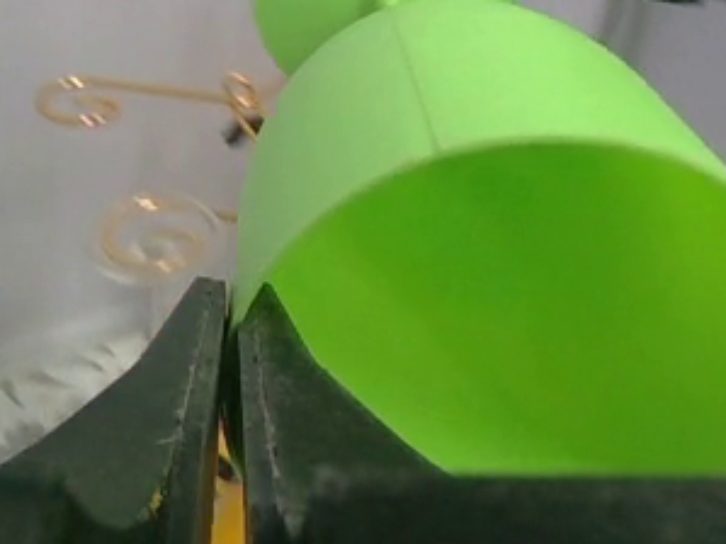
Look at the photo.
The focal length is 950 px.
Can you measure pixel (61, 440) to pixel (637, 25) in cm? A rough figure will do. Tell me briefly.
About 93 centimeters, straight-line.
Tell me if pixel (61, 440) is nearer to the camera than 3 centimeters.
no
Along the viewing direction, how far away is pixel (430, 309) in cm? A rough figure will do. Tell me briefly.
Close to 19 centimeters.
